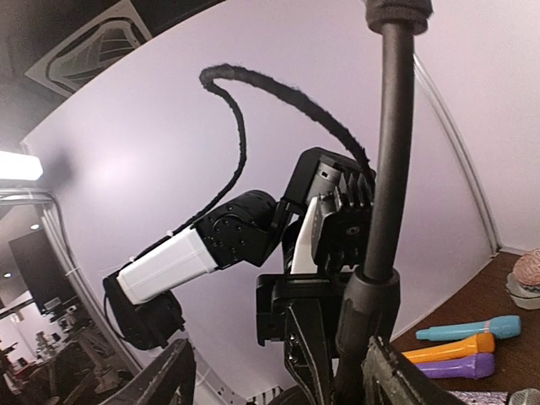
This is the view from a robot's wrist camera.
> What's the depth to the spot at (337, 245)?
14.7 cm.
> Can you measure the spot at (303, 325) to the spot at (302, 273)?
4.9 cm.
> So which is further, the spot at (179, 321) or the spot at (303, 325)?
The spot at (179, 321).
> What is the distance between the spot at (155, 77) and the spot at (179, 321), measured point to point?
53.6 cm.
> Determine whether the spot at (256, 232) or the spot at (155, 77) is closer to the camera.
The spot at (256, 232).
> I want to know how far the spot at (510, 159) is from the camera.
50.1 cm.
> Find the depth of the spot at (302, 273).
20.2 cm.
